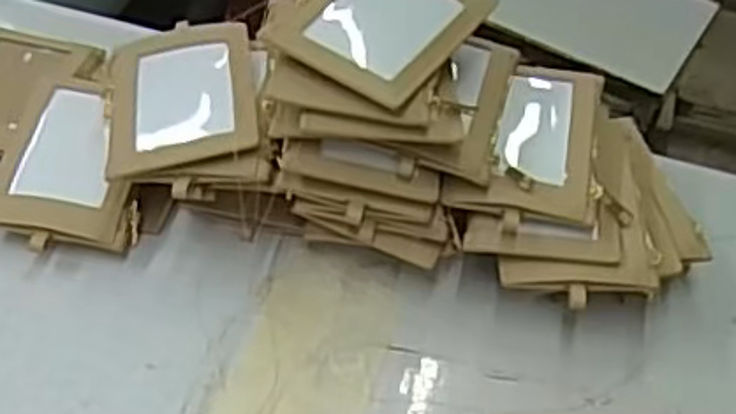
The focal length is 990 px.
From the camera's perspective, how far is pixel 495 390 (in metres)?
0.455

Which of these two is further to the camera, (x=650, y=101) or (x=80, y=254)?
(x=650, y=101)

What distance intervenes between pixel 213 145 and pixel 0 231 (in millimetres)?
123

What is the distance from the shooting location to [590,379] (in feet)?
1.531

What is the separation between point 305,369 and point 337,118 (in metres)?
0.116

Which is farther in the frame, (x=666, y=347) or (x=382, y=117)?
(x=666, y=347)

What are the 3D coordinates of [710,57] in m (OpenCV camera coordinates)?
(0.615, -0.268, 1.807)

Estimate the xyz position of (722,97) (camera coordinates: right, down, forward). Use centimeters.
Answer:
(60.7, -18.6, 172.1)

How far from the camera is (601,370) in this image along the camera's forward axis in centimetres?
47.2

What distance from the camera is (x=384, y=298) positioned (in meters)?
0.491

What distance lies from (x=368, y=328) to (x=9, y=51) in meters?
0.283

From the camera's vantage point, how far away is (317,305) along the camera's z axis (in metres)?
0.483

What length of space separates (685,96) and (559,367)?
1402mm

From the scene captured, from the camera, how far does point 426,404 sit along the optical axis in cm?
44.7

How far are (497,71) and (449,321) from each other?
0.425ft

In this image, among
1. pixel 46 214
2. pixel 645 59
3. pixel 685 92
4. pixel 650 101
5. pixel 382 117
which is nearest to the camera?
pixel 382 117

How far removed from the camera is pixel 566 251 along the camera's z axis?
18.41 inches

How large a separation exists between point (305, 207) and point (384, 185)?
4.1 cm

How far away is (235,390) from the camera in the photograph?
0.444 m

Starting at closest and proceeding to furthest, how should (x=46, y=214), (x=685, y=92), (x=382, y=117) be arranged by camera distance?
(x=382, y=117)
(x=46, y=214)
(x=685, y=92)

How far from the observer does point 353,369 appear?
0.459 m

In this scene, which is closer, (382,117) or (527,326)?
(382,117)

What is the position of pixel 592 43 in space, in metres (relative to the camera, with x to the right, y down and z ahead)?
(0.278, -0.203, 1.246)
